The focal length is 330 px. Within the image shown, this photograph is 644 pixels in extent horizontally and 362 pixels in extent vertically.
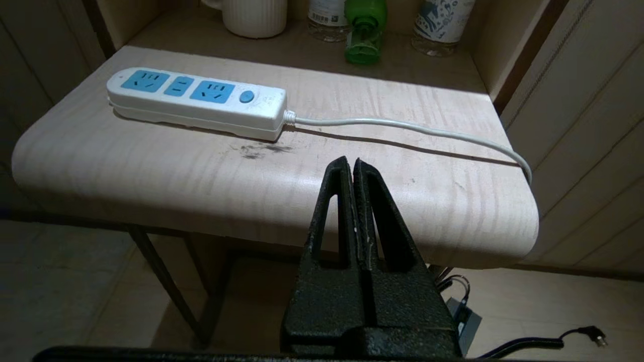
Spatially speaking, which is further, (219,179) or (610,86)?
(610,86)

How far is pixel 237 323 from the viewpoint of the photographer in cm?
93.4

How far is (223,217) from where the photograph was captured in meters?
0.279

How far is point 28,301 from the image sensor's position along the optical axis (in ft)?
3.130

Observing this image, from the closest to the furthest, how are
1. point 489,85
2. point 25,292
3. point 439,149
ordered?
1. point 439,149
2. point 489,85
3. point 25,292

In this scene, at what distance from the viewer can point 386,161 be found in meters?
0.308

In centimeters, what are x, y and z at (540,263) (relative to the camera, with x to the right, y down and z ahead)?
(74.7, 28.1, 110.4)

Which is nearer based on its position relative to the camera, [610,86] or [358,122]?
[358,122]

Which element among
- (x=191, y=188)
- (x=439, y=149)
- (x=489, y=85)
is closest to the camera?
(x=191, y=188)

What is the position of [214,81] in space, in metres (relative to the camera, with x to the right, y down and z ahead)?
(-0.107, -0.099, 0.316)

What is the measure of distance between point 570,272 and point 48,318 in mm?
1707

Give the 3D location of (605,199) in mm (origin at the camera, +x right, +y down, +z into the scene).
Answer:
(738, 46, 840)

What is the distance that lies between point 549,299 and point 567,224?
12.37 inches

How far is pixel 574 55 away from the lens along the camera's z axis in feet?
1.780

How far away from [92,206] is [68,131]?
0.073 meters

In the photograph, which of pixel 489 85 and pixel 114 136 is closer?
pixel 114 136

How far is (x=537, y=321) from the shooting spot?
102.3cm

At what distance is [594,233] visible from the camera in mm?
955

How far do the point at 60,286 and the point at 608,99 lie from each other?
1490mm

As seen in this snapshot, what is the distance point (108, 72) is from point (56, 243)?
1029 mm

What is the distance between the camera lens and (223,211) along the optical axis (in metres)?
0.274

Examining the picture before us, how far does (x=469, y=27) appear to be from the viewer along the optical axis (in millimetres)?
471

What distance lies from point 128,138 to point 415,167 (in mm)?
267
